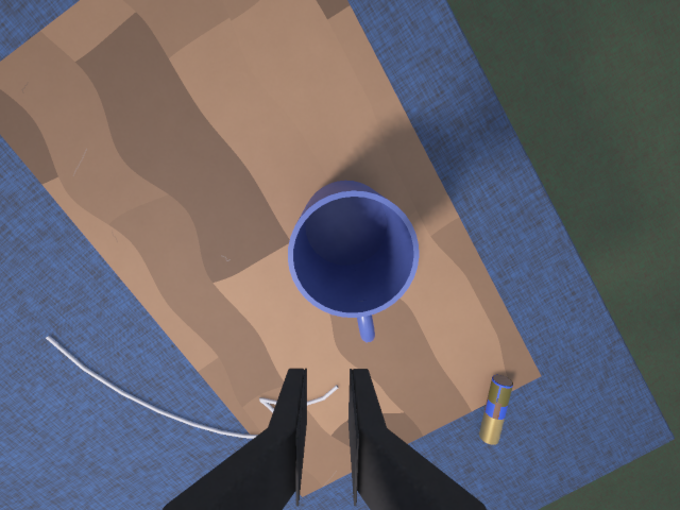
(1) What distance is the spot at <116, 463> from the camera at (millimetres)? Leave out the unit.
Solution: 348
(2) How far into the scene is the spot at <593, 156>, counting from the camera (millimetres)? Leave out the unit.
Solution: 1087
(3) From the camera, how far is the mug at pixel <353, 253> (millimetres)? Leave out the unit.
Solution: 292
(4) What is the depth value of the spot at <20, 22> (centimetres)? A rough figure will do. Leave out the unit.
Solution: 25
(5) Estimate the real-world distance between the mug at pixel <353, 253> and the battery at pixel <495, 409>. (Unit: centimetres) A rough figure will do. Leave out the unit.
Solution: 20
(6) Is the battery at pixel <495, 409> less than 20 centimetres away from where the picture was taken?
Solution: no
